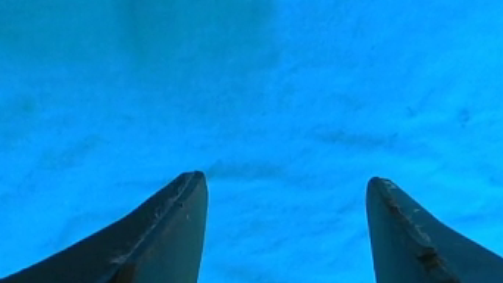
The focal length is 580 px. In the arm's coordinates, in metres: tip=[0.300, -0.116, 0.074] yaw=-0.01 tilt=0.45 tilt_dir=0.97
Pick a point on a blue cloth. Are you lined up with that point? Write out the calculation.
Blue cloth: pixel (291, 21)
Spot straight below the gripper: (241, 88)
Error right in the image ≈ 0.018 m
Error up in the image ≈ 0.023 m
Image right, in the arm's axes = (cos(yaw), sin(yaw)) = (cos(-0.01), sin(-0.01)) = (1.000, -0.010)
Image up, in the arm's axes = (-sin(yaw), cos(yaw)) = (0.010, 1.000)
Move = error right × image right + error up × image up = 0.018 × (1.000, -0.010) + 0.023 × (0.010, 1.000) = (0.018, 0.023) m
New position = tip + move = (0.300, -0.116) + (0.018, 0.023) = (0.318, -0.093) m
Length of the move = √(0.018² + 0.023²) = 0.029 m
Lined up (within 0.02 m)? 0.029 ≥ 0.02, so no
